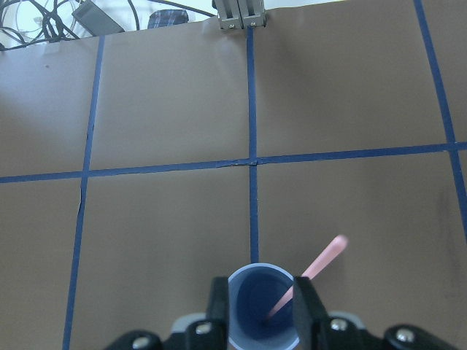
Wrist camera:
Along the gripper's forward direction, how far do the fingertips have left to the cup in inches? Tell me briefly. About 8.9 inches.
Is the closest approach of the TCP's axis to the cup within 1 inch? Write 1 for yes and 0 for no. 0
